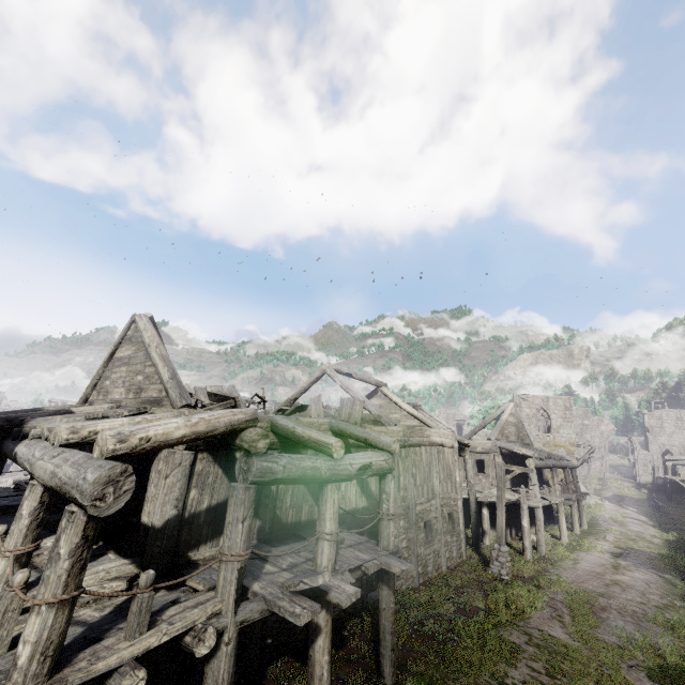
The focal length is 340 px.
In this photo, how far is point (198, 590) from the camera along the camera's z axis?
21.1 feet

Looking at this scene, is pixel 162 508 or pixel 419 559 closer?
pixel 162 508

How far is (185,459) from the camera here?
7262mm

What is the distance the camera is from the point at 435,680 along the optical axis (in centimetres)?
798

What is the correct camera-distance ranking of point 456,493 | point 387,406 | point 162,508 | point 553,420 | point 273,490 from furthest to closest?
point 553,420 → point 387,406 → point 456,493 → point 273,490 → point 162,508

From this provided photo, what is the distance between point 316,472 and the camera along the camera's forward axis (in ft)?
23.2

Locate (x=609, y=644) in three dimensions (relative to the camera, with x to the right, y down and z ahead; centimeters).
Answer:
(790, 895, 1013)

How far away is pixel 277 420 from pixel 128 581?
429 centimetres

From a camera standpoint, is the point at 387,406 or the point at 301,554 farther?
the point at 387,406

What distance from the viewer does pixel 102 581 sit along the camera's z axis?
6.03m

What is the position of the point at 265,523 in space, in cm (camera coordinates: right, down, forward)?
(-188, 446, 841)

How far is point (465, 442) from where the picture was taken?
18609mm

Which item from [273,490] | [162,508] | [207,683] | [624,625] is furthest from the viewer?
[624,625]

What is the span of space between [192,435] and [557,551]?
2283 cm

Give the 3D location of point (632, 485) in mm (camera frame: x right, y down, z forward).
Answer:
(40839, 20155, 48312)

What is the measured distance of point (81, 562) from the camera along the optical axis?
4.19 meters

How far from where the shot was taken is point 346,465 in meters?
7.84

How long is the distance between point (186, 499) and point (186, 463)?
0.73 m

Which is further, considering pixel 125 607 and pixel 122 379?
pixel 122 379

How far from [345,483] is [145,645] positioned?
7091 millimetres

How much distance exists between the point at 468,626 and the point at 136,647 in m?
10.3

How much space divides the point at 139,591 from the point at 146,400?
5697mm

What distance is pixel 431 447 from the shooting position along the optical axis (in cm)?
1591
